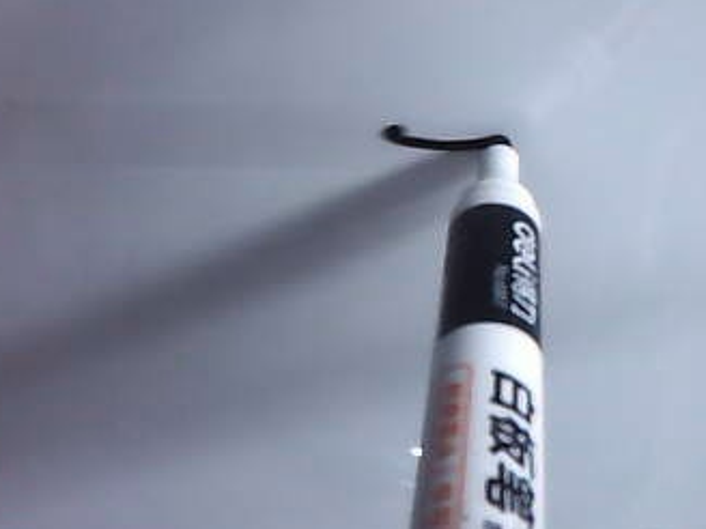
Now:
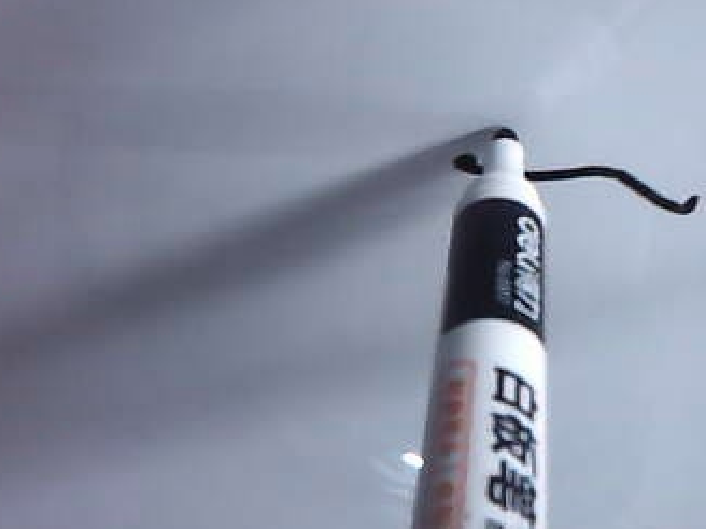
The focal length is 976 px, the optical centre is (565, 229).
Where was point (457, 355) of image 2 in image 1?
moved
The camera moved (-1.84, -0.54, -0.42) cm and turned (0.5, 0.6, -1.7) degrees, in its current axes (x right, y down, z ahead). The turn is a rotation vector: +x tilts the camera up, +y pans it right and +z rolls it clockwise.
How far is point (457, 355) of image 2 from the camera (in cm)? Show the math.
In image 1: it moved, so can't triangulate
Depth ≈ 12.5 cm
